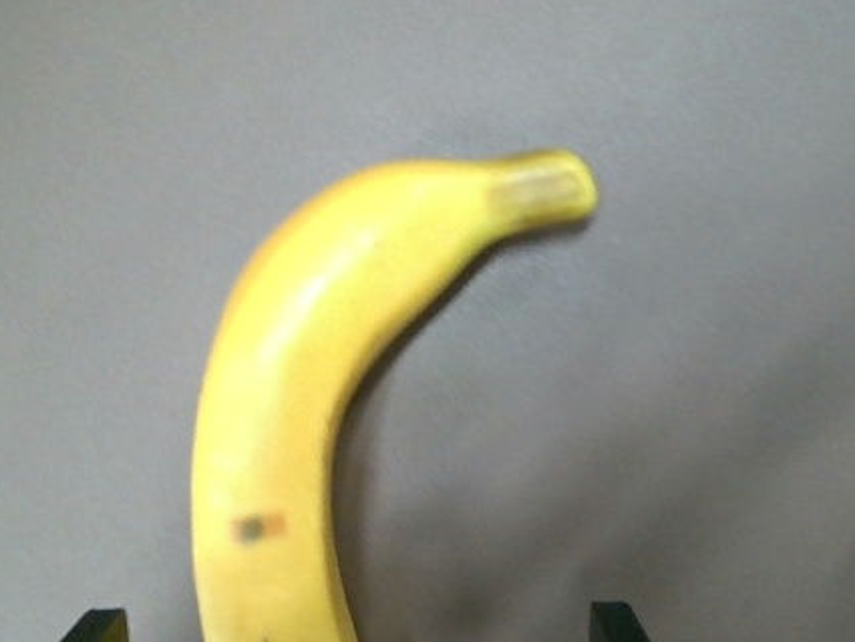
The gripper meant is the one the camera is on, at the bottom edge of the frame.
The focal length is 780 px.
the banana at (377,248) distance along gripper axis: 1.5 centimeters
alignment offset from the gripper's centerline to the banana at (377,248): right 0.2 centimeters; up 7.9 centimeters
